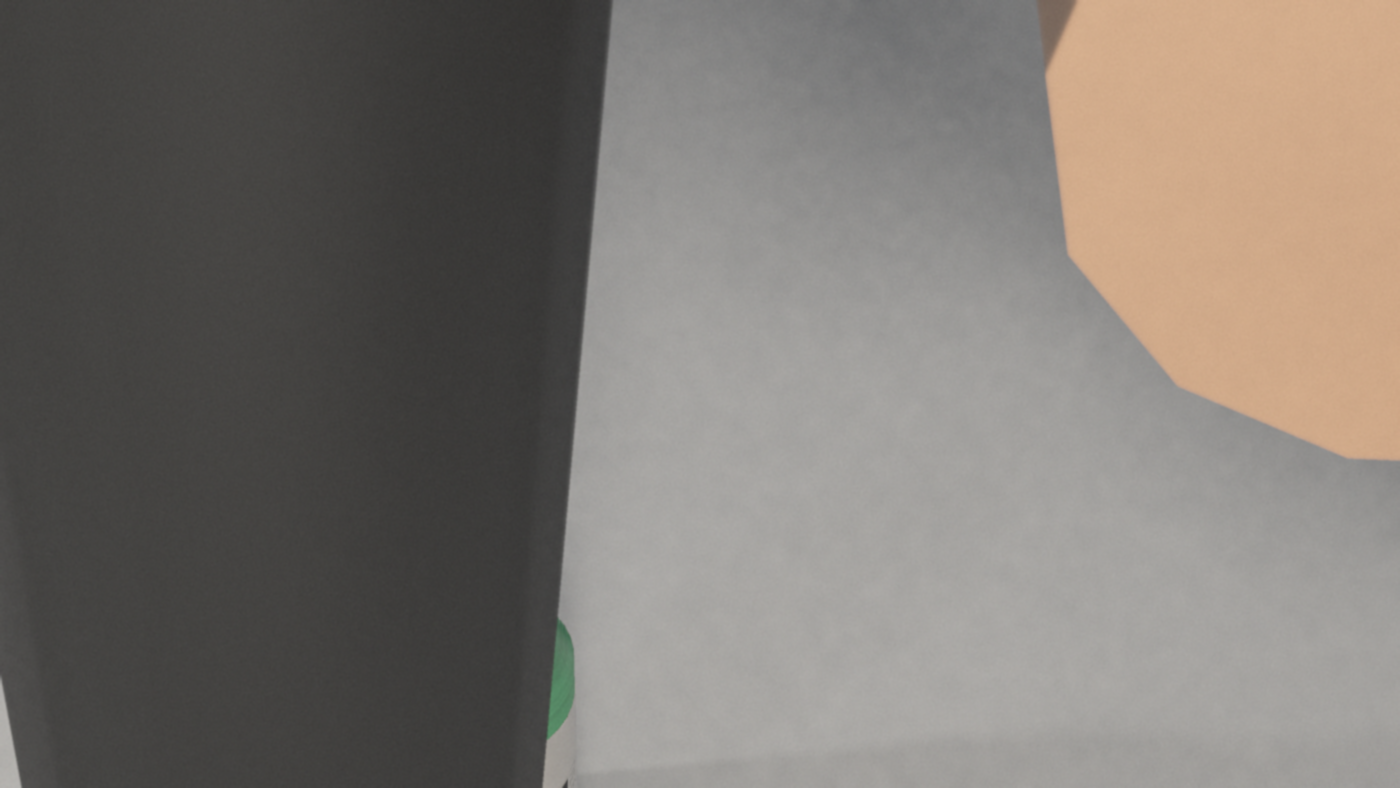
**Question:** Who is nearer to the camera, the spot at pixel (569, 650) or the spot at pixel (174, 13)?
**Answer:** The spot at pixel (174, 13)

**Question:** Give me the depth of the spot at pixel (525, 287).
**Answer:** 10.0 in

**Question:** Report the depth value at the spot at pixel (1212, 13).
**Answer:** 8.4 in

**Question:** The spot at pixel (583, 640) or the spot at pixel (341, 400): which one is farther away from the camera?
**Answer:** The spot at pixel (583, 640)

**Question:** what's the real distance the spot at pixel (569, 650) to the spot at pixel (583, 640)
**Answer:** 4.9 in

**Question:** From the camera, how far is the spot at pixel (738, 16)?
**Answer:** 38.8 in

